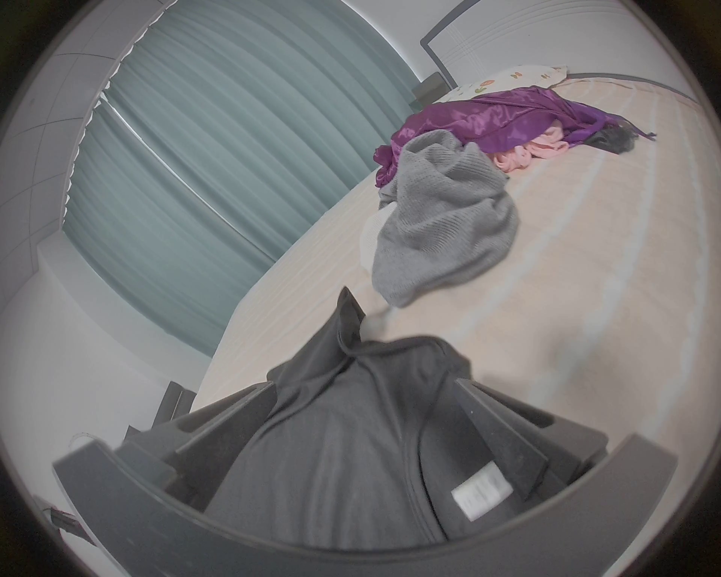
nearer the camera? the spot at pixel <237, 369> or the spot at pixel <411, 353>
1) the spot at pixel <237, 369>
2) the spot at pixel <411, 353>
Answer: 2
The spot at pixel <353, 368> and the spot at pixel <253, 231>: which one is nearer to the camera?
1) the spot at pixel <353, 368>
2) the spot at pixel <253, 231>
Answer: 1
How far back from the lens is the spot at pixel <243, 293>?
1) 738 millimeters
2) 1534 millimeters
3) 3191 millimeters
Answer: 2
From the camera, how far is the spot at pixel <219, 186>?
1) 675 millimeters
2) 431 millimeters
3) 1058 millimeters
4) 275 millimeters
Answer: 3
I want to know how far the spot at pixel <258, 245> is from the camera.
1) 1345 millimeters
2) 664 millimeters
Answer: 1
